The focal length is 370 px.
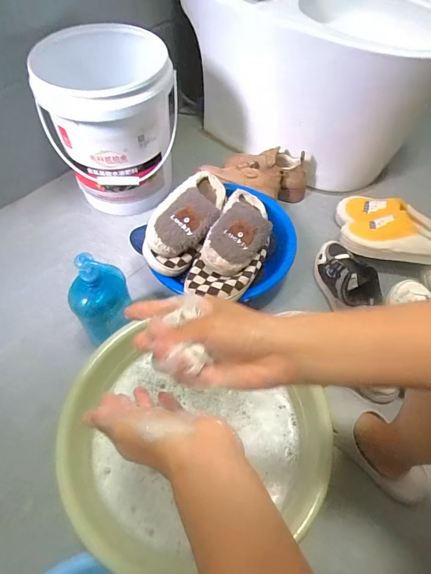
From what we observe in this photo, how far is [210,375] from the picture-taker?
0.306m

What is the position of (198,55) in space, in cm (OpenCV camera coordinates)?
(-4.6, -64.9, 103.5)

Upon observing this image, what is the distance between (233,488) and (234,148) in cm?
111.1

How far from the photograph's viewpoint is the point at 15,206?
0.988 metres

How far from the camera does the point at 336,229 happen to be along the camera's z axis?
3.197ft

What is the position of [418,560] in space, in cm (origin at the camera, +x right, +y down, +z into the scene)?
(32.3, 43.5, 58.8)

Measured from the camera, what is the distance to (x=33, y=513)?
2.151 feet

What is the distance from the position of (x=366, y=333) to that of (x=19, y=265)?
85.2 centimetres

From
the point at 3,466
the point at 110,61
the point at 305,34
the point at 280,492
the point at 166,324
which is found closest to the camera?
the point at 166,324

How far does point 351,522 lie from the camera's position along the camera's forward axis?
2.031 feet

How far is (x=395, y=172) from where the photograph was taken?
108.6 cm

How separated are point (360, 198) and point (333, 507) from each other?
71.2 centimetres

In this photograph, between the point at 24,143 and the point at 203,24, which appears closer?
the point at 203,24

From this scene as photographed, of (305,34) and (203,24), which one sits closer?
(305,34)

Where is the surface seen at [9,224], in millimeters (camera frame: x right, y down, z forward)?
(-527, -159, 946)

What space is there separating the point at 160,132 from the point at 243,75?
36.2cm

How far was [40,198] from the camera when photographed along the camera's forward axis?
101.8 cm

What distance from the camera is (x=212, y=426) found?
0.874 feet

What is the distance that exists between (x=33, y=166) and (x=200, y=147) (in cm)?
52.1

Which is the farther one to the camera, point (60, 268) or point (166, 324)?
point (60, 268)

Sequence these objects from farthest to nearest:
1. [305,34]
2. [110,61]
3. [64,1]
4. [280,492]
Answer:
[64,1]
[110,61]
[305,34]
[280,492]

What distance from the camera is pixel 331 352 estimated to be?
0.276m

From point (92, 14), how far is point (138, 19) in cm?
15.4
